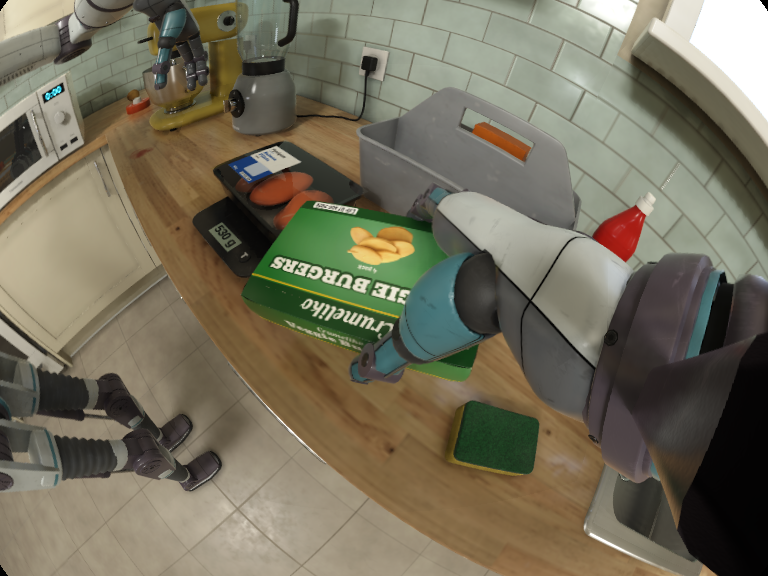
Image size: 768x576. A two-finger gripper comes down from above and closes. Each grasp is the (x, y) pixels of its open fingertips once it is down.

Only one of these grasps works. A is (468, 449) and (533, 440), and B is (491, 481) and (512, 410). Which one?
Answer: B

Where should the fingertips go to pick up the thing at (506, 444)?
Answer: [[481, 480], [491, 403]]

